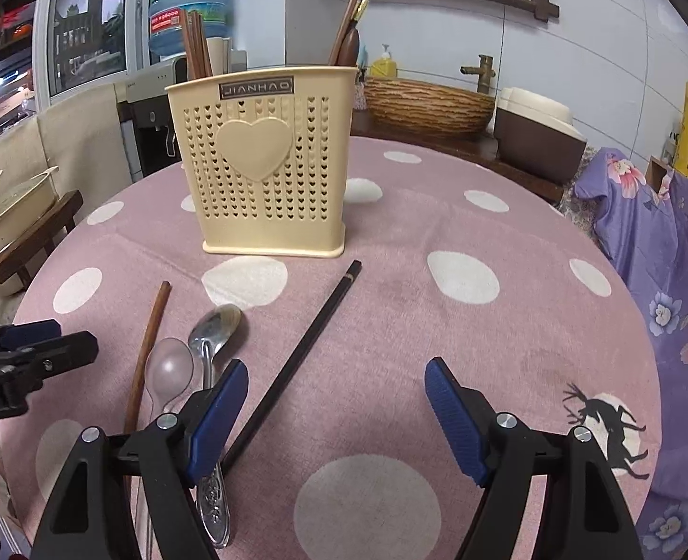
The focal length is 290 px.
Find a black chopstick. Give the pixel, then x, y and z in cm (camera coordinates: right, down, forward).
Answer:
(307, 345), at (-2.2, 4.0, 17.7)

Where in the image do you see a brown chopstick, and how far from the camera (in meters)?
(146,350), 0.160 meters

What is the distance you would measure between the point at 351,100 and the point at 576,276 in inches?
11.48

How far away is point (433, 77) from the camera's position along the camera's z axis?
0.838m

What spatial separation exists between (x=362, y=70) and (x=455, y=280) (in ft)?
3.261

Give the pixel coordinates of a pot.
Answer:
(9, 212)

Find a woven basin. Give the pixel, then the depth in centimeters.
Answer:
(426,105), 58.2 centimeters

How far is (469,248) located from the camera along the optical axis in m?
0.272

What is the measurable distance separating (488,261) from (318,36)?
95.7 centimetres

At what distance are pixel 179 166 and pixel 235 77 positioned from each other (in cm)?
39.1

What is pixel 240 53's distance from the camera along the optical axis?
673 millimetres

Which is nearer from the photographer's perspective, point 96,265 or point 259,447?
point 259,447

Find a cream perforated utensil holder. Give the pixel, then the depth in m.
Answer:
[265, 169], 0.197 m

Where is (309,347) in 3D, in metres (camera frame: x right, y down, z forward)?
(-0.021, 0.041, 0.176)

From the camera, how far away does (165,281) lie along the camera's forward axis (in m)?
0.208

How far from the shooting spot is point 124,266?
232 millimetres

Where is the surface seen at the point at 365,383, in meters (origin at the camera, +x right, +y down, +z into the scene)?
(0.012, 0.059, 0.161)

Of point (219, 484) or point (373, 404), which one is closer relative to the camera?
point (219, 484)

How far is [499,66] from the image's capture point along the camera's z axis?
2.301 feet

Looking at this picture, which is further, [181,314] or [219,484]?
[181,314]

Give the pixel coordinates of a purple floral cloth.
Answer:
(658, 245)

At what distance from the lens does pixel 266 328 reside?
18.7 centimetres

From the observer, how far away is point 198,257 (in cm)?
24.4
